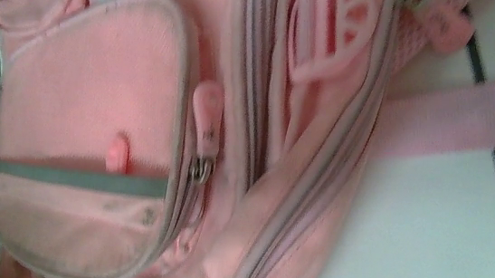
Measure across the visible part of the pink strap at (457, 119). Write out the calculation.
True span: about 2.5 cm
Endpoints: (454, 87), (460, 151)
Span in the image = sqrt((460 - 454)^2 + (151 - 87)^2) = 64 px
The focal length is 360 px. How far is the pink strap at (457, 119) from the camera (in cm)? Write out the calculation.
Distance = focal length * true span / span in the image = 360 * 2.5 / 64 = 14.1 cm
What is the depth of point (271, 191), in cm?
13.5
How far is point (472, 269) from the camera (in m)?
0.138
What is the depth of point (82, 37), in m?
0.204
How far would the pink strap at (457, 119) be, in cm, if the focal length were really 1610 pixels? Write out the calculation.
Distance = focal length * true span / span in the image = 1610 * 2.5 / 64 = 62.9 cm
